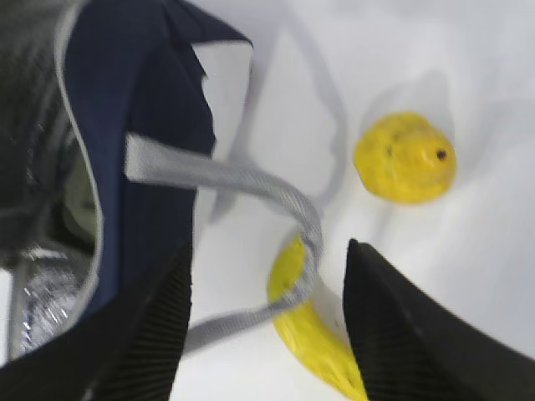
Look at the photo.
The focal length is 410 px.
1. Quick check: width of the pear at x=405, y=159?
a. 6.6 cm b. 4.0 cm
a
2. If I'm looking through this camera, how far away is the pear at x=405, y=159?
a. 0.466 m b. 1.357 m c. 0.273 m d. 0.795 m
c
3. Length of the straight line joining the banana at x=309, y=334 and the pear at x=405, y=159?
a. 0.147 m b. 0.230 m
a
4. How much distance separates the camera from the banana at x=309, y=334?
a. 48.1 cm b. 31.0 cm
b
